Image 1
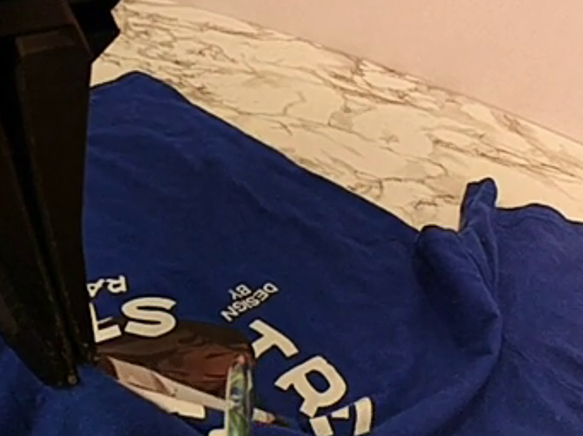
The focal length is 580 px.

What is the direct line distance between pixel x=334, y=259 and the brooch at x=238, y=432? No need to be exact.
~24 centimeters
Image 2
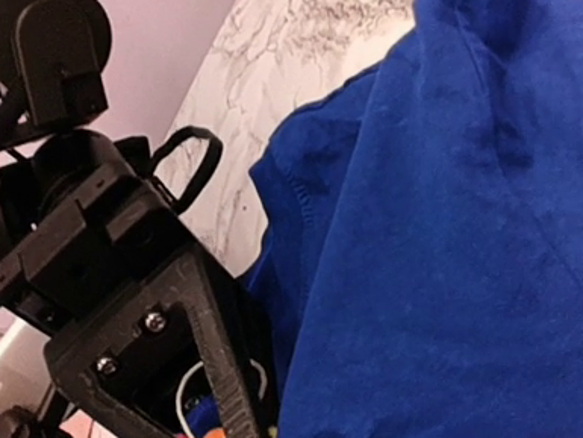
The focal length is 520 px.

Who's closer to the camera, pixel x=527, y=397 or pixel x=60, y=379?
pixel x=527, y=397
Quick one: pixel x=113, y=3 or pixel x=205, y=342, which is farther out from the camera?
pixel x=113, y=3
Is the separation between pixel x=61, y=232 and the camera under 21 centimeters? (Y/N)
Y
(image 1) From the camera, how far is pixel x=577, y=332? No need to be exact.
~30 centimeters
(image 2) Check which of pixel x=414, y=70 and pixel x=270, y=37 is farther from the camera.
pixel x=270, y=37
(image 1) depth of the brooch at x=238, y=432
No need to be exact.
~10 centimeters
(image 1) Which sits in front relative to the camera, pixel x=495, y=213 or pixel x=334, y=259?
pixel x=334, y=259
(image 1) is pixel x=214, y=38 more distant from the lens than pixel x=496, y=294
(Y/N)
Y
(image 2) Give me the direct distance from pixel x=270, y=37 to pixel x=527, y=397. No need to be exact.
~32 centimeters
